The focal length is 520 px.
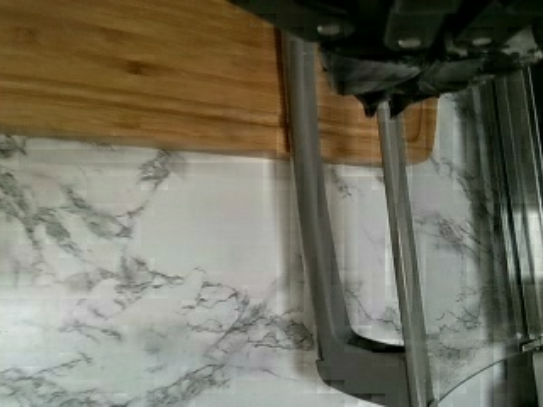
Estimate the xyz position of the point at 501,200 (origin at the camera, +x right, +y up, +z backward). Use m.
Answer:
(0.177, 0.002, -0.399)

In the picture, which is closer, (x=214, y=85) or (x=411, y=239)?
(x=411, y=239)

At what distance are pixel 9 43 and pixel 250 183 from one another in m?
0.143

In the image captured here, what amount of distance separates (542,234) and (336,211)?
158 millimetres

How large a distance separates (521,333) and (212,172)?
0.262m

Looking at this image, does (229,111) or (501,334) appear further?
(501,334)

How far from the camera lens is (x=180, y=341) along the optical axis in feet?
0.929

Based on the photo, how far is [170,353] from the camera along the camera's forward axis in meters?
0.280

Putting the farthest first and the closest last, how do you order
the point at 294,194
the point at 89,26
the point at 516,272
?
1. the point at 516,272
2. the point at 294,194
3. the point at 89,26

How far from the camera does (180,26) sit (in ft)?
0.937

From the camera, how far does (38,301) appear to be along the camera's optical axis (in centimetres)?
25.3

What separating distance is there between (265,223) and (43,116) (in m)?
0.135

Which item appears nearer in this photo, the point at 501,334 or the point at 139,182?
the point at 139,182

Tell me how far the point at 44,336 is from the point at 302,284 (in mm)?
146

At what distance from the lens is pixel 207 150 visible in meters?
0.298

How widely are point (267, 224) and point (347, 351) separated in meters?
0.088

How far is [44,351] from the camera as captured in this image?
9.89 inches

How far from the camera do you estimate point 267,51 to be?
12.25 inches

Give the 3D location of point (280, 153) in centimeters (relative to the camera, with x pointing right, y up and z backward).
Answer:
(0.6, 3.0, -30.9)

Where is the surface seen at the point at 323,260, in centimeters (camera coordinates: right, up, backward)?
(2.9, -3.2, -28.9)

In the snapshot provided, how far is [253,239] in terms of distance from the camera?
0.312 m

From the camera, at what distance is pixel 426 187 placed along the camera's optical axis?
1.276 feet

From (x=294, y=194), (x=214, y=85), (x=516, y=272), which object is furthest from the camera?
(x=516, y=272)
